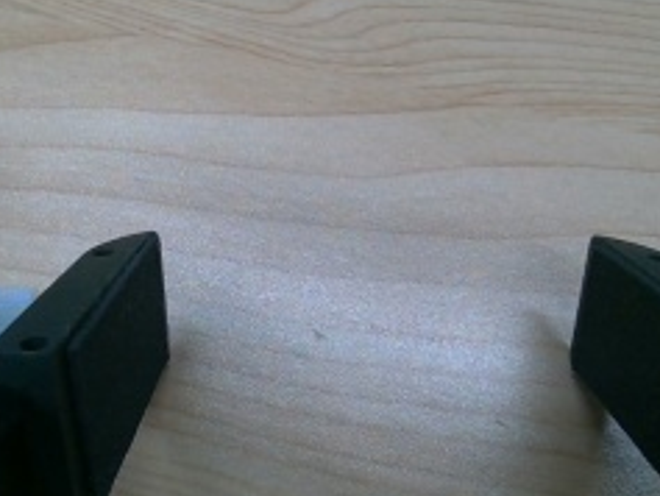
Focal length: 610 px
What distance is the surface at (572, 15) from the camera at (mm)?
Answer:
144mm.
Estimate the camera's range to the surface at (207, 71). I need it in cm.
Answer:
About 13.3cm.
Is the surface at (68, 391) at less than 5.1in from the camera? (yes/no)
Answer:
Yes
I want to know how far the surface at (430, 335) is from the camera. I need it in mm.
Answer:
It's roughly 104mm from the lens.
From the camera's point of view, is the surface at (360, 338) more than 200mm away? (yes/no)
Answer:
No
